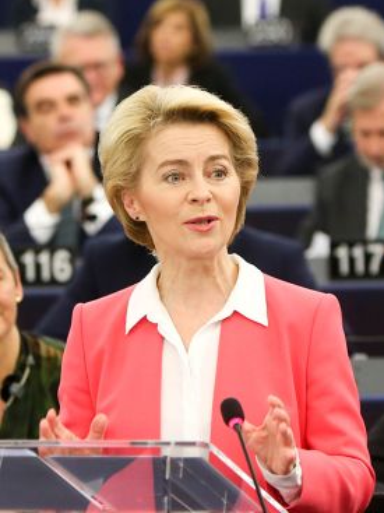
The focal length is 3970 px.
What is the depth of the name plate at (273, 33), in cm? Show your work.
Edge pixels: (244, 32), (295, 32)
Physical span ≈ 20.4 cm
Apparent span = 295 − 244 = 51 px
Depth = focal length × physical span / apparent span = 3970 × 20.4 / 51 = 1588.0 cm
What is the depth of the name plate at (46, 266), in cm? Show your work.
Edge pixels: (17, 262), (76, 262)
Physical span ≈ 15.1 cm
Apparent span = 76 − 17 = 59 px
Depth = focal length × physical span / apparent span = 3970 × 15.1 / 59 = 1016.1 cm
